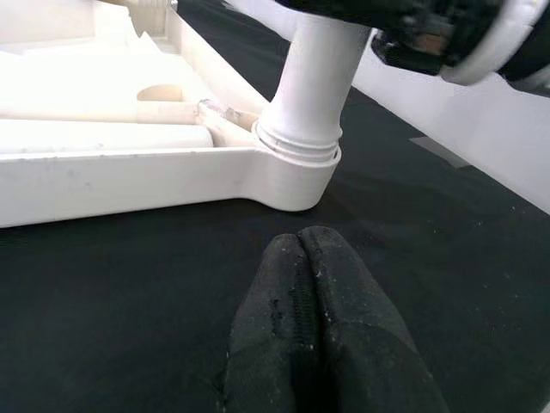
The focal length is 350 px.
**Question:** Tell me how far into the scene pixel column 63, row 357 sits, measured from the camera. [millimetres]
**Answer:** About 133mm.

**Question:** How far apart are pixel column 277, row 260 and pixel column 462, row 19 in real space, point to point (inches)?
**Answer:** About 5.3in.

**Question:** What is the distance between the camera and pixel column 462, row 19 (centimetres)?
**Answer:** About 14.6cm.

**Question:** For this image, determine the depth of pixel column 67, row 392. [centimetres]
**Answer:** About 12.4cm.

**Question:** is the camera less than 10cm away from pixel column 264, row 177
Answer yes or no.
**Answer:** No.

